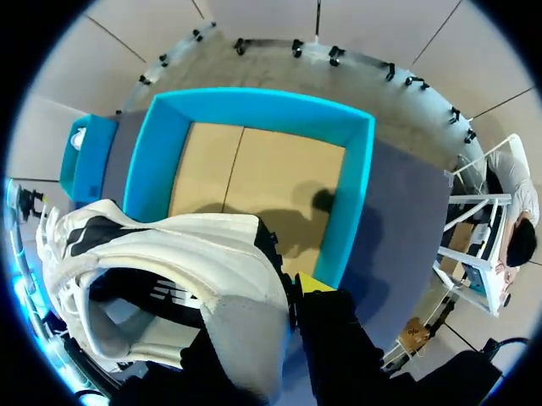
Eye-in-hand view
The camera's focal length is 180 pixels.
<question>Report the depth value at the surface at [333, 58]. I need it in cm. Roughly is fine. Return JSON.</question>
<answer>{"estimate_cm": 103}</answer>
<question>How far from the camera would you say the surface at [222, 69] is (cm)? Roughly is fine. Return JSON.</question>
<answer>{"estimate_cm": 115}</answer>
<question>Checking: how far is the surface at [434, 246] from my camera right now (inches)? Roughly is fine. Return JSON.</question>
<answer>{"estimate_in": 13}</answer>
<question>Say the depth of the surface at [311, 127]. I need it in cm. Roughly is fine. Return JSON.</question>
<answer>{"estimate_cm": 28}</answer>
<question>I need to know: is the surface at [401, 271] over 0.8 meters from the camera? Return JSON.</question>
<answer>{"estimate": false}</answer>
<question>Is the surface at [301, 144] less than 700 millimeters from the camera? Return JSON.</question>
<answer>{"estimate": true}</answer>
